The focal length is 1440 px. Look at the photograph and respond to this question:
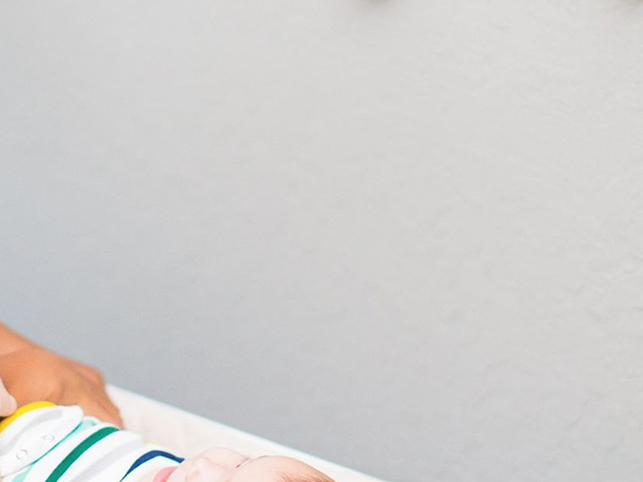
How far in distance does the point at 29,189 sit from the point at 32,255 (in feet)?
0.31

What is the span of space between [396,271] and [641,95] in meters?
0.38

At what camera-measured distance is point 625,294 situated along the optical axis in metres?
1.48

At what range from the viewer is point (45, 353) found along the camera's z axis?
1540mm

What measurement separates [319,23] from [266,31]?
8 centimetres

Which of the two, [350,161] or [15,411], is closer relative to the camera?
[15,411]

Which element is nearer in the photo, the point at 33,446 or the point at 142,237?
the point at 33,446

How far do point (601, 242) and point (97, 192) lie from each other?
752mm

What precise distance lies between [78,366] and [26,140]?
0.53m

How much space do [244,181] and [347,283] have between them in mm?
191

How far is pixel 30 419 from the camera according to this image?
4.56 feet

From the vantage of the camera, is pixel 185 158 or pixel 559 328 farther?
pixel 185 158

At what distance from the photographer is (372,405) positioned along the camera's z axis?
173cm

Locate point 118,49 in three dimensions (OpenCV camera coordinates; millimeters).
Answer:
(-266, -251, 1886)

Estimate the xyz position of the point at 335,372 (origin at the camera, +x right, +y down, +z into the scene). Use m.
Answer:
(0.02, 0.16, 1.76)

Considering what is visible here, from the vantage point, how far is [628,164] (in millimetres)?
1458

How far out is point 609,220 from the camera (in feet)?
4.86

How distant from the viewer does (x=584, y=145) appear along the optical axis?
4.88 feet

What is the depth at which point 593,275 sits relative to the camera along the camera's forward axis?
150 cm

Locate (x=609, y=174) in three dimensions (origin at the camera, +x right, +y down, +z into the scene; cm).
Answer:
(29, -7, 147)

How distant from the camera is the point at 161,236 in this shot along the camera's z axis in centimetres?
190
